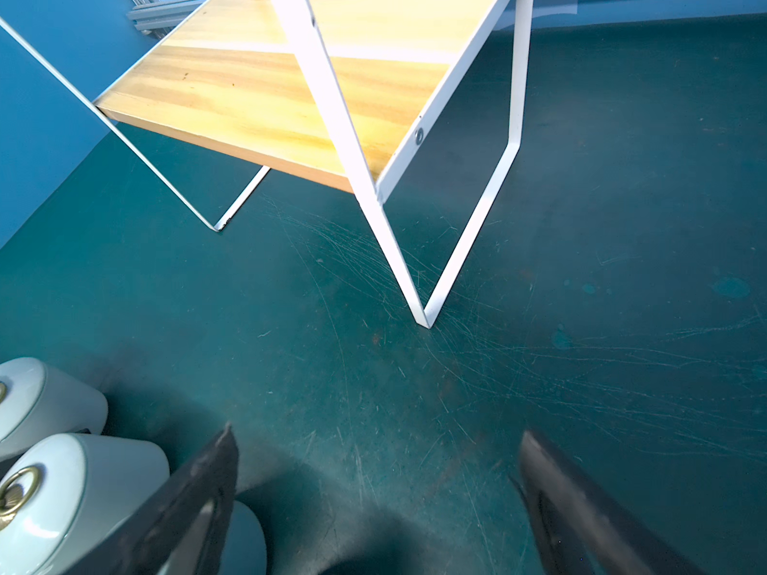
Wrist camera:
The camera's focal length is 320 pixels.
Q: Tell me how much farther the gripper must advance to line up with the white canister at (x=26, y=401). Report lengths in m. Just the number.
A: 0.119
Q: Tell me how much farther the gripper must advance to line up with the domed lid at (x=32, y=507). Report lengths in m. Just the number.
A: 0.050
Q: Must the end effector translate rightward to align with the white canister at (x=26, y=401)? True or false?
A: False
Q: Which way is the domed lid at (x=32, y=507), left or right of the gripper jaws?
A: left
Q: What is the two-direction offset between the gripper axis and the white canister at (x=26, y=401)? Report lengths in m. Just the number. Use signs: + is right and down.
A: -0.268, 0.107
